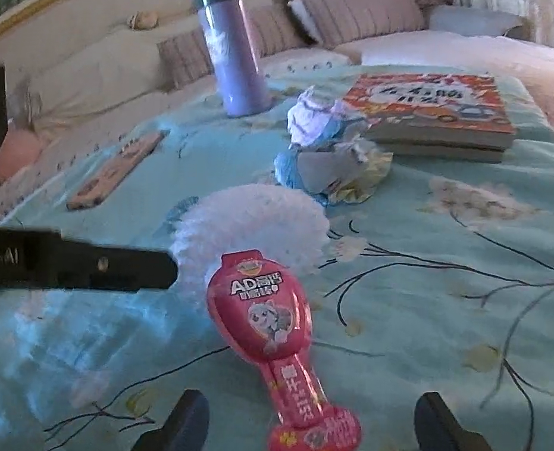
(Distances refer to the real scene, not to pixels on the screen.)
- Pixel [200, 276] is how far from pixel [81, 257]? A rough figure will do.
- 0.06 meters
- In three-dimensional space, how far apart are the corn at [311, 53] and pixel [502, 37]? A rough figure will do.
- This photo doesn't show any corn.
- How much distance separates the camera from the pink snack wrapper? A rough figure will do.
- 0.15 meters
